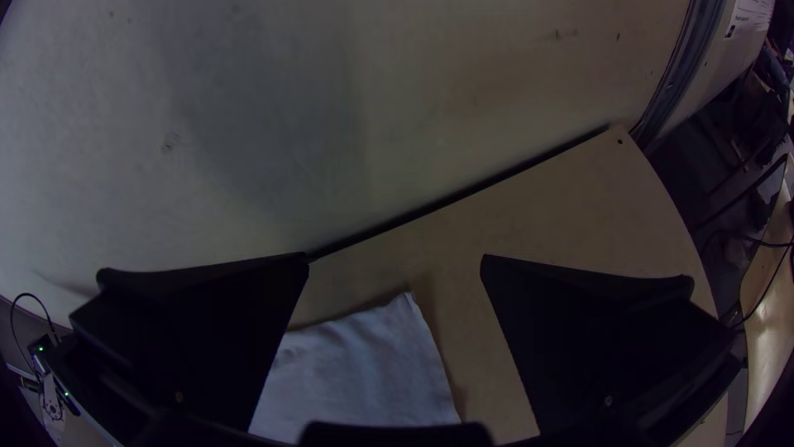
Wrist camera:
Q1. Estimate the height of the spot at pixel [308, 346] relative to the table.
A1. Measured up from the table, the spot at pixel [308, 346] is at 0.0 centimeters.

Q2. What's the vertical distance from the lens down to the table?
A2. The camera is 24.9 centimeters above the table.

